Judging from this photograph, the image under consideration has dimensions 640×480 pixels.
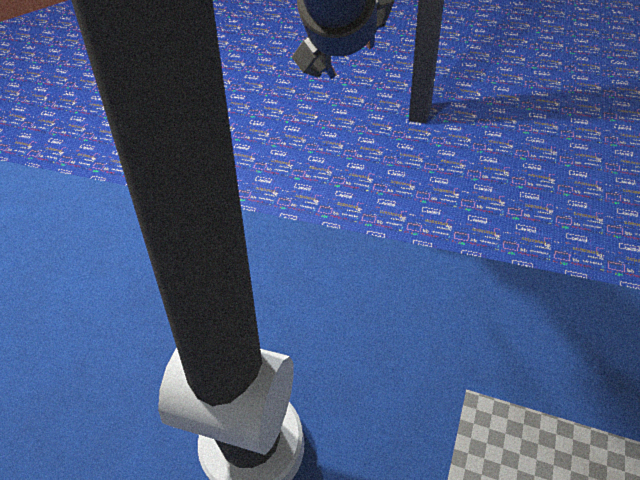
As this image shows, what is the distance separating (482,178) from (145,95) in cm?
175.7

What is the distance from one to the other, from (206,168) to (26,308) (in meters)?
0.59

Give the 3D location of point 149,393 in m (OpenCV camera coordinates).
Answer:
(-0.213, 0.192, 0.660)

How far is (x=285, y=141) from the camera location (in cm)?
208.6

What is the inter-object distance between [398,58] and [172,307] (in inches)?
89.69

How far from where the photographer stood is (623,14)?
2.56m

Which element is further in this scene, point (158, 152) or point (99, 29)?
point (158, 152)

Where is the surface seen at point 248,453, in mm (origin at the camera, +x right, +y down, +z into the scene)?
(-72, 214, 529)

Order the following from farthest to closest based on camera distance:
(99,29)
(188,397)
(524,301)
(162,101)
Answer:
(524,301)
(188,397)
(162,101)
(99,29)

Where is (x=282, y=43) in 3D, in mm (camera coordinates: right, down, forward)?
(-183, -957, 2574)

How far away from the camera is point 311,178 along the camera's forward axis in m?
1.94

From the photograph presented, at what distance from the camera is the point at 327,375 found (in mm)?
662

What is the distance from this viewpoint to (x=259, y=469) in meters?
0.56

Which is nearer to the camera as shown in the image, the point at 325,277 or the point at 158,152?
the point at 158,152

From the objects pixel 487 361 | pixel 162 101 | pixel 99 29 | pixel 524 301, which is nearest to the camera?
pixel 99 29

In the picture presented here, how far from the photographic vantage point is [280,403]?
1.618 feet

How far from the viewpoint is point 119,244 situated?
82.6 cm

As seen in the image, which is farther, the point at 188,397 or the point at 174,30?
the point at 188,397

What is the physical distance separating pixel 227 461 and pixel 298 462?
0.252 ft

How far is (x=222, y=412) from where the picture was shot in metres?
0.45

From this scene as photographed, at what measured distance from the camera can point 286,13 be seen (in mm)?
2770

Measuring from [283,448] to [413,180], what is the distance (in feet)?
4.75

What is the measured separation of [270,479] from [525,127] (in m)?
1.86
